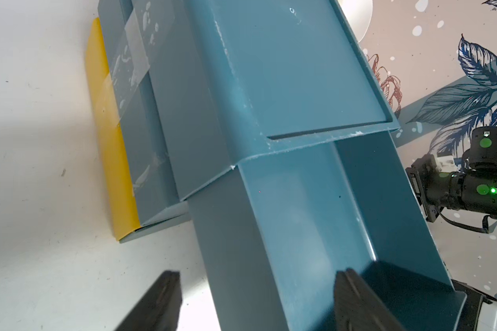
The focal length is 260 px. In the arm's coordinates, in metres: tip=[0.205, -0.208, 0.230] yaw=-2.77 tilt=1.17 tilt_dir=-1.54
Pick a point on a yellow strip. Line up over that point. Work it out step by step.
Yellow strip: at (126, 224)
Spot straight below the gripper: (112, 302)
Offset right in the picture ≈ -0.015 m (as if seen from straight overhead; perspective puts the point's pixel right of the landing spot)
Offset up in the picture ≈ 0.053 m
Picture right, in the arm's axes = (cos(yaw), sin(yaw)) = (cos(-2.77), sin(-2.77)) = (-0.932, -0.363)
Picture up, in the arm's axes = (-sin(yaw), cos(yaw)) = (0.363, -0.932)
Move = offset right * picture right + offset up * picture up = -0.015 * (-0.932, -0.363) + 0.053 * (0.363, -0.932) = (0.033, -0.044) m
Target = tip + move = (0.205, -0.208) + (0.033, -0.044) = (0.238, -0.252) m
Distance to move = sqrt(0.033^2 + (-0.044)^2) = 0.055 m
Lined up before the move (within 0.02 m)? 0.055 >= 0.02, so no
